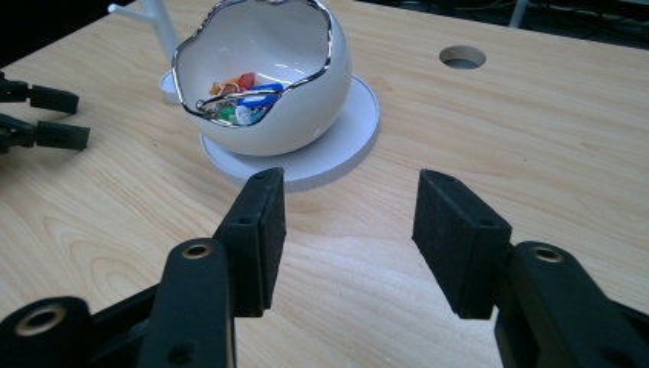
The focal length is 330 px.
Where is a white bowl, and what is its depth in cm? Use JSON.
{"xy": [276, 40], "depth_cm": 29.1}
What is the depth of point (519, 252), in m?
0.07
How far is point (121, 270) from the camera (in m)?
0.24
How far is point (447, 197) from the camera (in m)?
0.09
